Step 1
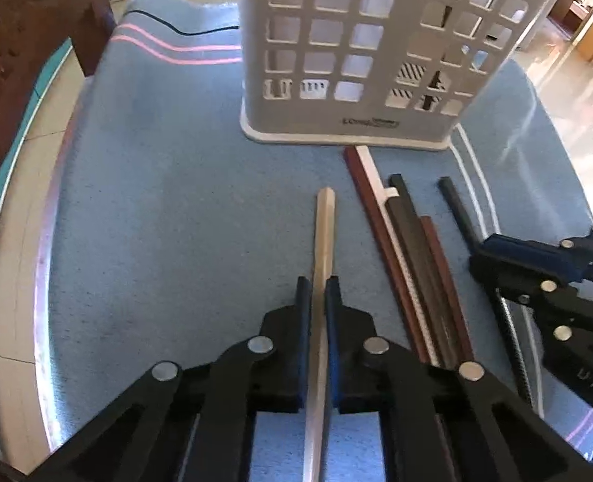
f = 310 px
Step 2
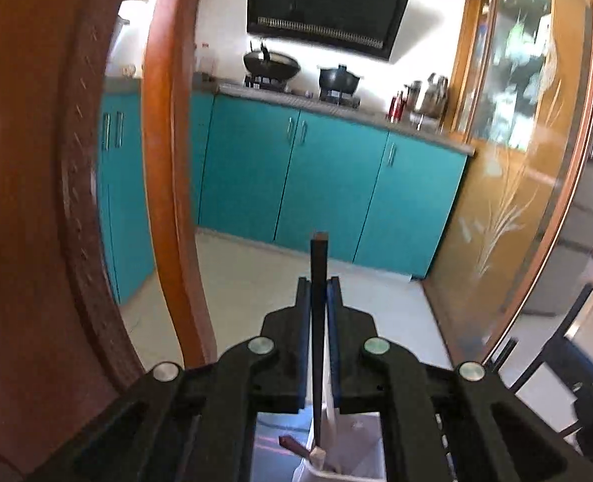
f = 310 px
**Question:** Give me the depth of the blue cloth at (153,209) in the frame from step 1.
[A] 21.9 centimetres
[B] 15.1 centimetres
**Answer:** [B] 15.1 centimetres

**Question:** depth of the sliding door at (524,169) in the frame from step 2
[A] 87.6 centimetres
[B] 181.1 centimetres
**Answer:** [A] 87.6 centimetres

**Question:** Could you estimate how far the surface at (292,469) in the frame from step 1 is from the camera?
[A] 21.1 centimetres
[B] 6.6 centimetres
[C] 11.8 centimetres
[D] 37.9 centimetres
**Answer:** [C] 11.8 centimetres

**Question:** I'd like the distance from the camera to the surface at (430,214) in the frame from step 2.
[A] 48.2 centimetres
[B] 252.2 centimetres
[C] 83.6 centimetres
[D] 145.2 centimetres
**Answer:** [D] 145.2 centimetres

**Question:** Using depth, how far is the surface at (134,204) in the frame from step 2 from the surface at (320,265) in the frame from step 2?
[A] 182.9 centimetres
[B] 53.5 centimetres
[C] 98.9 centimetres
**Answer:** [C] 98.9 centimetres

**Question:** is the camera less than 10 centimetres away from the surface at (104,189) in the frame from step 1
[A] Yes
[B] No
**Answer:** [B] No

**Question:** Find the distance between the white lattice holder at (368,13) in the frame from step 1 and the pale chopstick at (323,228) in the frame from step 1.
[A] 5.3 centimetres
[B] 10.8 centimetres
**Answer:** [B] 10.8 centimetres

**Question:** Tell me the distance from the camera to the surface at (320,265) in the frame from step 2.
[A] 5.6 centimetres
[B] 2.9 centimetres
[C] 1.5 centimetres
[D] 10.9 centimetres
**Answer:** [D] 10.9 centimetres

